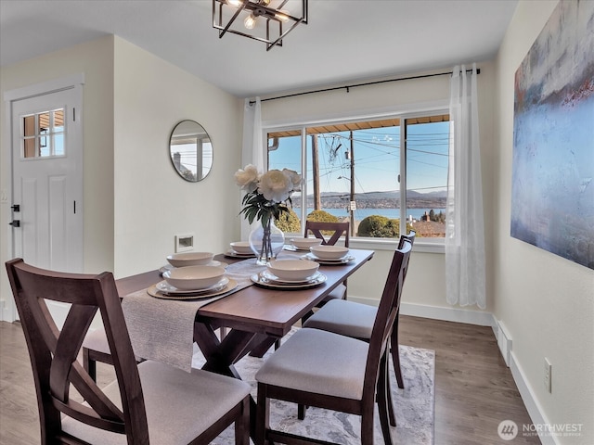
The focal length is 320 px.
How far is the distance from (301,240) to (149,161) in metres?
1.54

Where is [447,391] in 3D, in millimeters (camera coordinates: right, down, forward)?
(896, 1006, 1931)

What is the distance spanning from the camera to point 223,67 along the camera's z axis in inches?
122

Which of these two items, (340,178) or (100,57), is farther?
(340,178)

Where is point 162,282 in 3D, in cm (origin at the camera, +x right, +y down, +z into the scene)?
(-54, 24, 130)

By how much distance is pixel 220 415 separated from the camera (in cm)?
99

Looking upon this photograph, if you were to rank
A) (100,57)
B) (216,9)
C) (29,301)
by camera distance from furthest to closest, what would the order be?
(100,57), (216,9), (29,301)

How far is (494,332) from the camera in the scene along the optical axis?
2.79 meters

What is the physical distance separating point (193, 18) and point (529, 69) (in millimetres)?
2139

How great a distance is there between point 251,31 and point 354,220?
6.86 ft

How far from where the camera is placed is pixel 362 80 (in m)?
3.39

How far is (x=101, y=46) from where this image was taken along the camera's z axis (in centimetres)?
256

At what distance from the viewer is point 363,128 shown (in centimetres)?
357

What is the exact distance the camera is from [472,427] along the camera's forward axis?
1616mm

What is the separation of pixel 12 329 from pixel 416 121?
167 inches

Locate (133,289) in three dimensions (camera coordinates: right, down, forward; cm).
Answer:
(-65, 27, 129)

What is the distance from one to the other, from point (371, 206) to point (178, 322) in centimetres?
284

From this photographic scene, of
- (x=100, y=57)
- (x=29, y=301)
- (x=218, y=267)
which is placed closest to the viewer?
(x=29, y=301)

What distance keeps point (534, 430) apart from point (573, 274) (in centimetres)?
89

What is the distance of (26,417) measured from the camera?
1.68 metres

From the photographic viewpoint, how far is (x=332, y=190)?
3723 mm

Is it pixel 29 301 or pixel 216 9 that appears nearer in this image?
pixel 29 301

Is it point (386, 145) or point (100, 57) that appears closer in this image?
point (100, 57)
